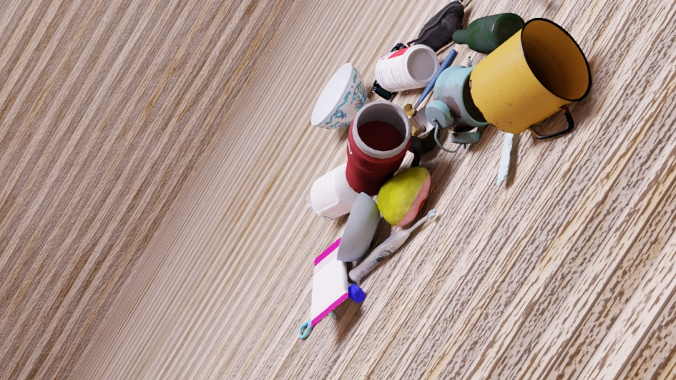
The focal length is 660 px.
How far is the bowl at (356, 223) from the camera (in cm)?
95.8
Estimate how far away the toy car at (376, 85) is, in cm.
122.7
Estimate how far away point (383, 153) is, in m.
0.901
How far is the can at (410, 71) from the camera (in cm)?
113.3
